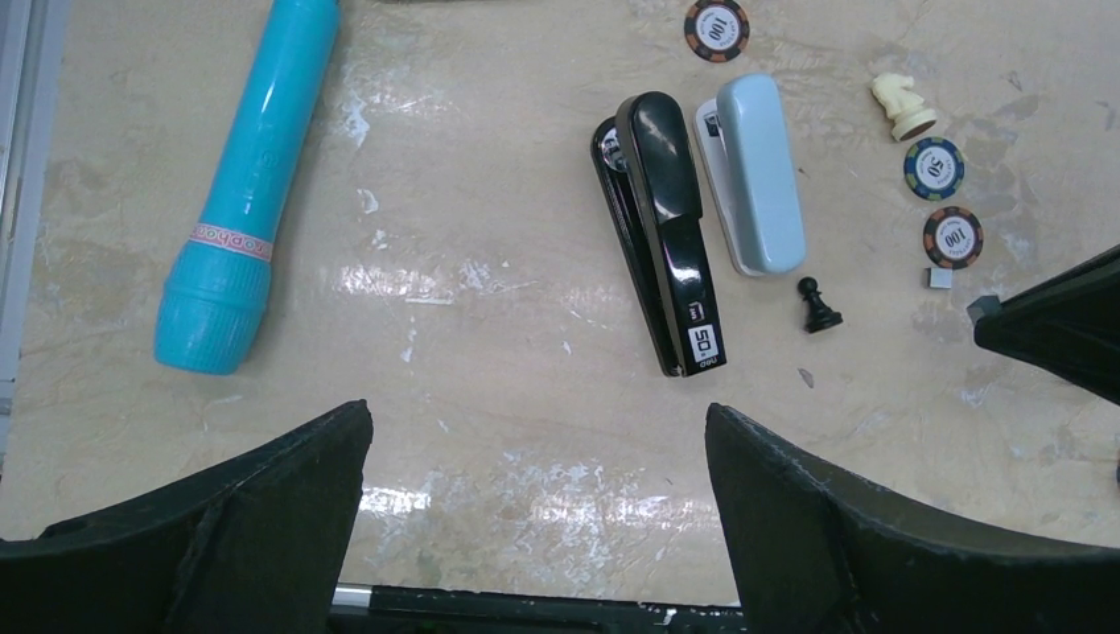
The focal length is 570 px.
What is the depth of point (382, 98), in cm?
31.6
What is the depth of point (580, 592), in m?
0.326
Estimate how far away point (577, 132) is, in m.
0.329
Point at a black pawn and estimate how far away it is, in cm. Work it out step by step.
Pixel: (826, 317)
Edge pixels: (816, 280), (824, 329)
Span in the image = √((824 − 816)² + (329 − 280)²) = 50 px
Actual span ≈ 3.1 cm
Depth = focal length × actual span ÷ span in the image = 570 × 3.1 ÷ 50 = 35.3 cm
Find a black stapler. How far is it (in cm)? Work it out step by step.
Pixel: (639, 144)
Edge pixels: (625, 102), (714, 367)
Span in the image = √((714 − 625)² + (367 − 102)²) = 280 px
Actual span ≈ 14.1 cm
Depth = focal length × actual span ÷ span in the image = 570 × 14.1 ÷ 280 = 28.7 cm
